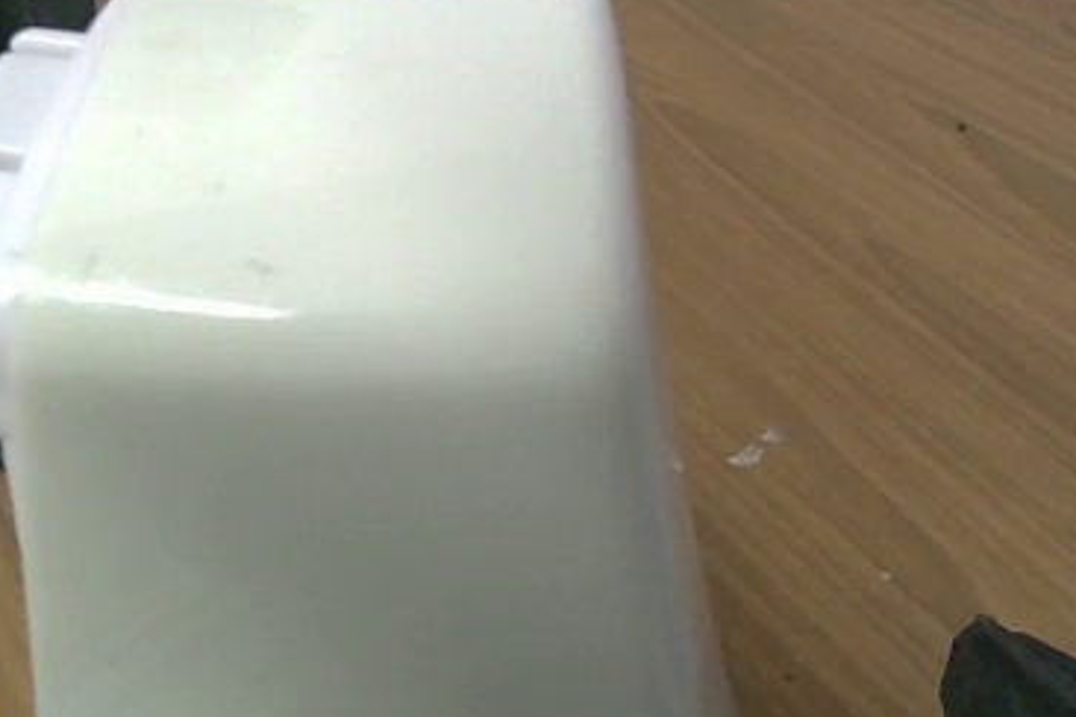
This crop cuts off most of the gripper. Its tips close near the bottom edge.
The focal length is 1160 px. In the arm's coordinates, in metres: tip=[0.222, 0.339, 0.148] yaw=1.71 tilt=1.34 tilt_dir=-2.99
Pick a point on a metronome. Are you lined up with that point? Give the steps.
Metronome: pixel (363, 486)
Where the gripper would land, going straight down: (401, 708)
Gap right in the picture ~ 0.000 m
Gap up in the picture ~ -0.021 m (measured parallel to the ground, though from here the point appears above the landing spot)
Picture right, in the arm's axes = (cos(yaw), sin(yaw)) = (cos(1.71), sin(1.71)) = (-0.139, 0.990)
Picture up, in the arm's axes = (-sin(yaw), cos(yaw)) = (-0.990, -0.139)
Move = gap right * picture right + gap up * picture up = 0.000 * (-0.139, 0.990) + (-0.021) * (-0.990, -0.139) = (0.021, 0.003) m
Goal = tip + move = (0.222, 0.339) + (0.021, 0.003) = (0.243, 0.342) m
Distance to move = sqrt(0.021**2 + 0.003**2) = 0.021 m
Lined up (within 0.02 m)? 0.021 >= 0.02, so no
